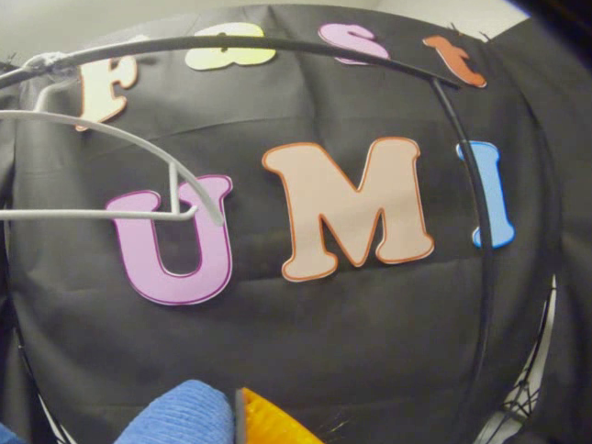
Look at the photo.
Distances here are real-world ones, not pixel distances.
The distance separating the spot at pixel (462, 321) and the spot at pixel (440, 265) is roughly 17 centimetres.
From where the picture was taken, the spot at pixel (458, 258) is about 60 centimetres away.
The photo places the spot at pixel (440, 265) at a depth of 60 centimetres.
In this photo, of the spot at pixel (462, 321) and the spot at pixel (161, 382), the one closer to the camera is the spot at pixel (161, 382).
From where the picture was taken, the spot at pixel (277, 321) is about 56 centimetres away.
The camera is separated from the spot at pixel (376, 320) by 58 centimetres.
